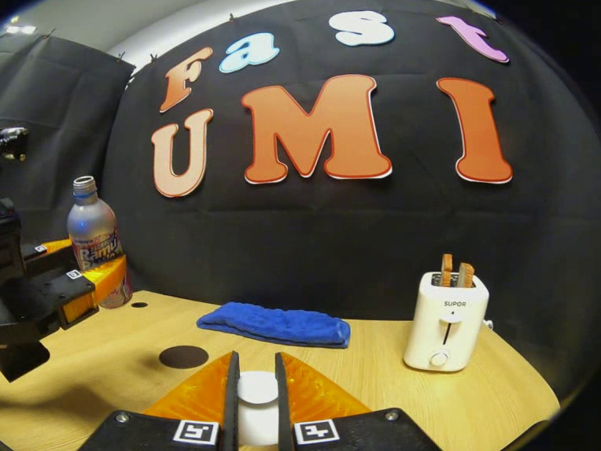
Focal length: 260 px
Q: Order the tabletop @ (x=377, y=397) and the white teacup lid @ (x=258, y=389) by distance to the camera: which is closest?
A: white teacup lid
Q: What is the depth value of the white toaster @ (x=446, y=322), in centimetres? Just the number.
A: 28.0
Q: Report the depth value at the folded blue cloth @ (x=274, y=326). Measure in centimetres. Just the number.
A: 47.9
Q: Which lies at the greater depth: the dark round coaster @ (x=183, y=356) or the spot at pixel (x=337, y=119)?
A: spot at pixel (x=337, y=119)
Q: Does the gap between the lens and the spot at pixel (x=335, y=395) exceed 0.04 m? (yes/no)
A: Yes.
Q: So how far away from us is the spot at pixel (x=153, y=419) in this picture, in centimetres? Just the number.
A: 4.9
